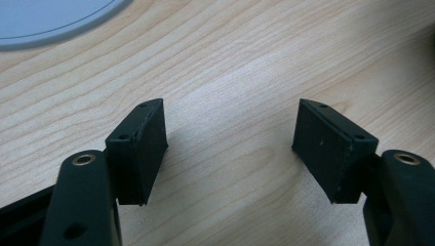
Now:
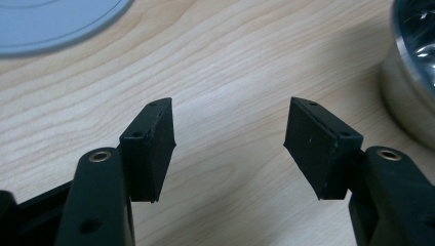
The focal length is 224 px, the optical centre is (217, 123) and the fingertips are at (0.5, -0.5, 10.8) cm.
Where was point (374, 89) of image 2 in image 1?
[429, 54]
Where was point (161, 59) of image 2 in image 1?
[180, 40]
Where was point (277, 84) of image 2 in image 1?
[312, 56]
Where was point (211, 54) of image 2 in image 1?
[234, 30]
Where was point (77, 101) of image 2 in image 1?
[93, 88]
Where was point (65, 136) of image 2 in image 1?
[81, 126]
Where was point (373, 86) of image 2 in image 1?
[428, 50]
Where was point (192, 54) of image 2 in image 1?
[213, 32]
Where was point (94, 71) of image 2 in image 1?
[109, 56]
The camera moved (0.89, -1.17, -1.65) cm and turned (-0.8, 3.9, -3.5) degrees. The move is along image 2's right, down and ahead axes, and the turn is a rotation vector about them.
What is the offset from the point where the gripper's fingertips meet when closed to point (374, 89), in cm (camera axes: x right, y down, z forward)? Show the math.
Same point in image 1: (429, 54)
Lens distortion: small
Corrected for the turn = (429, 54) rotated by (0.8, -3.9, 3.5) degrees = (406, 67)
Shift in x = 406 - 374 = 32 px
Pixels from centre = 406 - 217 = 189 px
Depth = (focal length * move right - pixels from centre * move ahead) / shift = (224 * 0.89 - 189 * (-1.65)) / 32 = (199.36 - (-311.85)) / 32 = 511.21 / 32 = 16.0 cm
Right of the camera ~ 11.4 cm
Down from the camera ~ -2.4 cm
Offset = (right, down, depth) - fingertips = (11.4, -2.4, 16.0) - (0.5, -0.5, 10.8) = (10.9, -1.9, 5.2) cm
Would the fingertips close on that exact spot? no
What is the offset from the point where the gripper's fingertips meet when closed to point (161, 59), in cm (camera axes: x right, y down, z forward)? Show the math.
Same point in image 1: (180, 40)
Lens distortion: small
Corrected for the turn = (180, 40) rotated by (0.8, -3.9, 3.5) degrees = (169, 33)
Shift in y = 33 - 59 = -26 px
Pixels from centre = 33 - 123 = -90 px
Depth = (focal length * move down - pixels from centre * move ahead) / shift = (224 * (-1.17) - (-90) * (-1.65)) / (-26) = (-262.08 - 148.5) / (-26) = -410.58 / (-26) = 15.8 cm
Right of the camera = (x - centre x) * depth / focal length = (161 - 217) * 15.8 / 224 = -4.0 cm
Down from the camera = (y - centre y) * depth / focal length = (59 - 123) * 15.8 / 224 = -4.5 cm
Offset = (right, down, depth) - fingertips = (-4.0, -4.5, 15.8) - (0.5, -0.5, 10.8) = (-4.5, -4.0, 5.0) cm
Would the fingertips close on that exact spot? no
